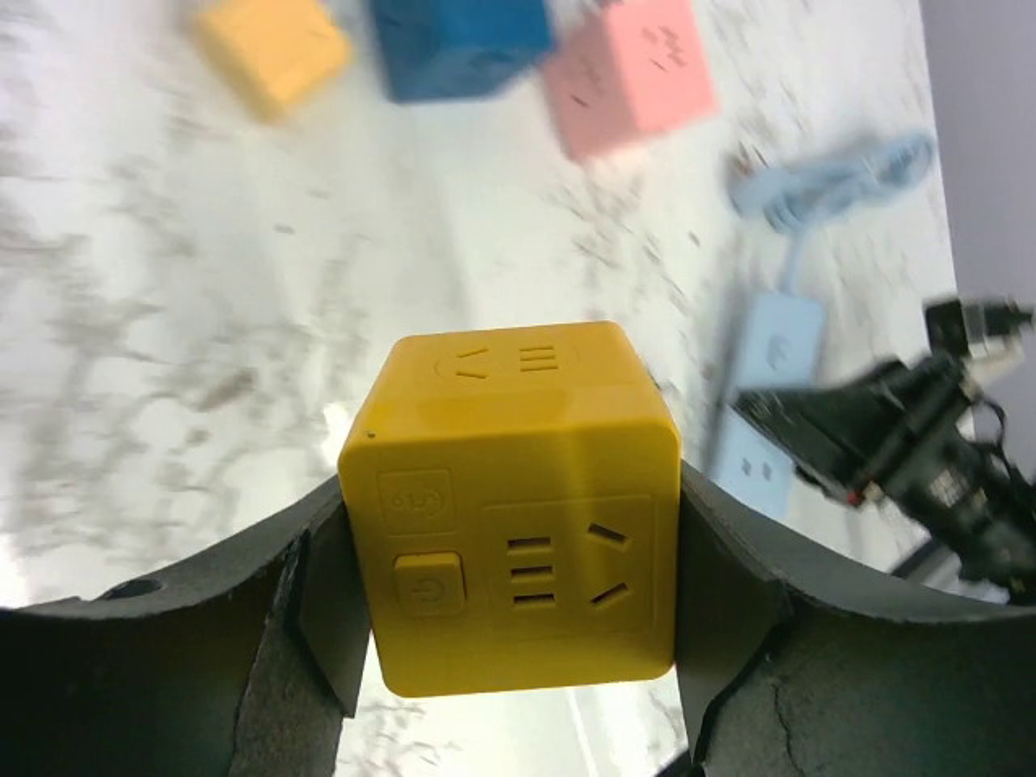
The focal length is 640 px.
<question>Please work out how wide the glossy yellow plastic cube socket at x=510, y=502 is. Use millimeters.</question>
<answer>57</answer>
